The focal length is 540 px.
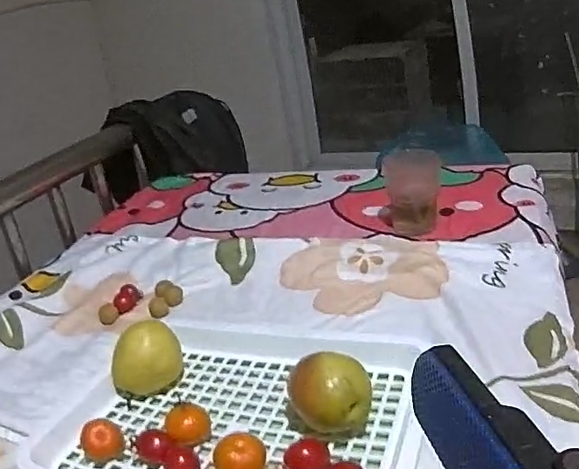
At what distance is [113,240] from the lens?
0.86 m

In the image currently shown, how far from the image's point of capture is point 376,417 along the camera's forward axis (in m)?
0.44

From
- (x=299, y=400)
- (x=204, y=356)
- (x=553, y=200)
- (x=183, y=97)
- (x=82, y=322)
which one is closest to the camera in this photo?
(x=299, y=400)

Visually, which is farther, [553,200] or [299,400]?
[553,200]

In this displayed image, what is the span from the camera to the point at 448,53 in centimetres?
206.7

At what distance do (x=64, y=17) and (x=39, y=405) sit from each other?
87.79 inches

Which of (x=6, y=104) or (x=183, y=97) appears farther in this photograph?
(x=6, y=104)

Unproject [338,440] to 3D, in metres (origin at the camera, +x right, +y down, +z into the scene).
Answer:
(0.045, 0.169, 0.418)

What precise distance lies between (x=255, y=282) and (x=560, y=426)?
17.04 inches

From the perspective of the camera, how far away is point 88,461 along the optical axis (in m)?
0.42

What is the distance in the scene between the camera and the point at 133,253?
2.646 feet

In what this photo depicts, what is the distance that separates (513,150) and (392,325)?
1782 mm

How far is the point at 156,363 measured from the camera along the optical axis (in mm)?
479

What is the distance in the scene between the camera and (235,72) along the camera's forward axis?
2.28 meters

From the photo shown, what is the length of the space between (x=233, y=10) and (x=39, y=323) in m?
1.85

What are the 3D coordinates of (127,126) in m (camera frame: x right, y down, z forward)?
(-0.358, -0.241, 1.143)

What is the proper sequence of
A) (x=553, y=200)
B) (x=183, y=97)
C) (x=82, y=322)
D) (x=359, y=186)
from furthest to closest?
(x=553, y=200) → (x=183, y=97) → (x=359, y=186) → (x=82, y=322)

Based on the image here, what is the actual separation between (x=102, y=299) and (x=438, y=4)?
6.096ft

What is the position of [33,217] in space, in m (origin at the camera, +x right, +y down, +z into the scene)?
(-1.057, -0.061, 2.051)

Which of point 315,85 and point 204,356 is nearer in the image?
point 204,356

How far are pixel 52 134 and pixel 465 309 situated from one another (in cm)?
210.0

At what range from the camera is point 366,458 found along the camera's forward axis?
1.299ft

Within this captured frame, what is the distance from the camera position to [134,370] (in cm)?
47.5
